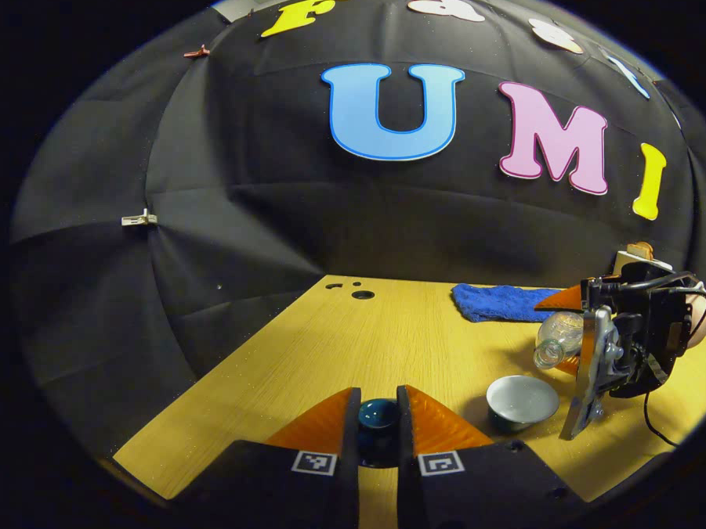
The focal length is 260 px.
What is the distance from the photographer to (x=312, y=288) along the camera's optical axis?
2.116ft

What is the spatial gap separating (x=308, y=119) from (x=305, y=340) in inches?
21.59

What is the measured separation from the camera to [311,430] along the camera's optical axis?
84 mm

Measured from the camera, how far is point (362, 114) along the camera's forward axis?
0.472m

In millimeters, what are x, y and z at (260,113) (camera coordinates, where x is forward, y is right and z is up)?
(504, -249, 445)

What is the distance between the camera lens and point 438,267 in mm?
625

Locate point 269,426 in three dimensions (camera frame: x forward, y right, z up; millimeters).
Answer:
(188, -87, -179)

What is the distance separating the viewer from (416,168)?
1.700 ft

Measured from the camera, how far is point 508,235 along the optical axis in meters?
0.535

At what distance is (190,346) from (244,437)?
0.495 metres

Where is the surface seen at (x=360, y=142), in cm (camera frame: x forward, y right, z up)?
(50.0, 1.2, 31.4)

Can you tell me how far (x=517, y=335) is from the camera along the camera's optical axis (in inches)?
14.18

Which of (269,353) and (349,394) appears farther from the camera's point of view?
(269,353)

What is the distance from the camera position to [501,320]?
1.388ft

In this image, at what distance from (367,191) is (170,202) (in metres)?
0.483

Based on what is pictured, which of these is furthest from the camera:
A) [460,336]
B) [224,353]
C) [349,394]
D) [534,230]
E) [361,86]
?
[224,353]

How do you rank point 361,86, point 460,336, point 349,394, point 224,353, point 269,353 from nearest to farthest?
point 349,394, point 269,353, point 460,336, point 361,86, point 224,353

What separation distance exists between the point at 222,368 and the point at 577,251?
0.862m

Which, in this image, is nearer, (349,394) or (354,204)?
(349,394)

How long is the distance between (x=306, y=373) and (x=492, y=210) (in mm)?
554

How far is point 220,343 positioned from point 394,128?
0.774 metres

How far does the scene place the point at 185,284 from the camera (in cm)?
52.6

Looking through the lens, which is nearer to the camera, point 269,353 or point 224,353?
point 269,353
